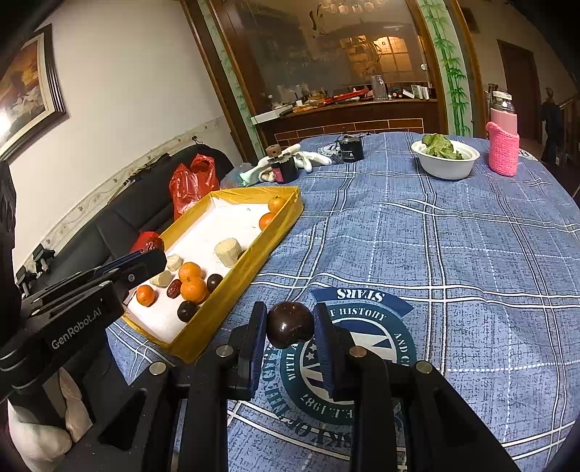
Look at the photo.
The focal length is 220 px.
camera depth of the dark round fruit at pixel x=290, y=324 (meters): 0.111
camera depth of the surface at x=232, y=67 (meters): 1.145
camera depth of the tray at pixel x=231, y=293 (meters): 0.248
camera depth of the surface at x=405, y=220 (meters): 0.282
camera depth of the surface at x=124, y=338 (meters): 0.245
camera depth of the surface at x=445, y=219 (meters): 0.258
